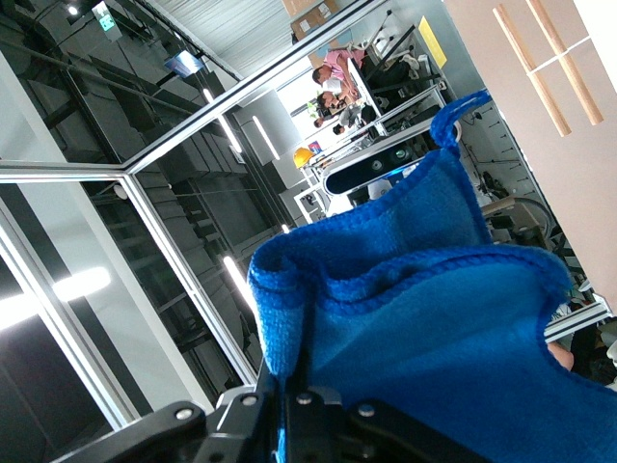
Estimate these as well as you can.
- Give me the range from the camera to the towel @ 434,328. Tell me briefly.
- Close to 14.1 cm.
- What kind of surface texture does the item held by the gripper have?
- Soft and fuzzy
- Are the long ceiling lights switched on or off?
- The long ceiling lights are switched on.
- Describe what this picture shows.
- A black gripper holds up a blue cloth inside a metal frame, with people at desks and bright ceiling lights in the tilted background.
